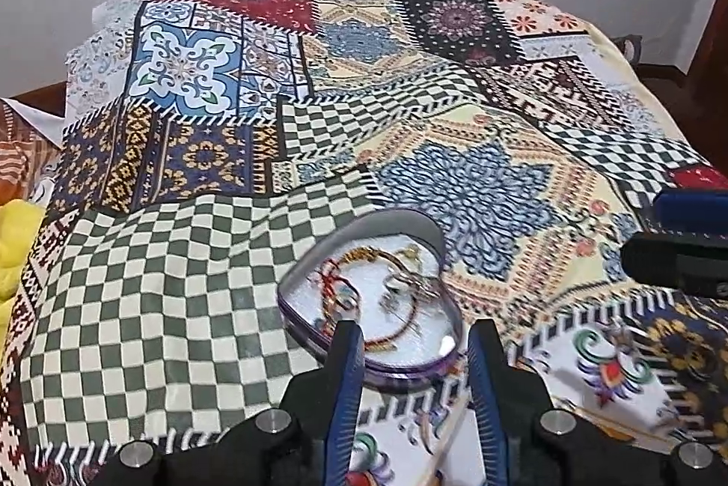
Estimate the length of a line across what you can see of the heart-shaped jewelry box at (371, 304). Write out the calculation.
Actual size ≈ 8.8 cm
Opposite edges: (286, 323), (446, 288)
Apparent size = sqrt((446 - 286)^2 + (323 - 288)^2) = 164 px
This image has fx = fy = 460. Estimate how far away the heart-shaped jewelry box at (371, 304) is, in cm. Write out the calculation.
Distance = focal length * actual size / apparent size = 460 * 8.8 / 164 = 24.7 cm
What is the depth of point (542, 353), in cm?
22.5
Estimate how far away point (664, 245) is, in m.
0.134
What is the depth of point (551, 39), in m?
0.647
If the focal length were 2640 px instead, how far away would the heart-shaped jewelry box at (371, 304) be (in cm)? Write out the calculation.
Distance = focal length * actual size / apparent size = 2640 * 8.8 / 164 = 141.7 cm
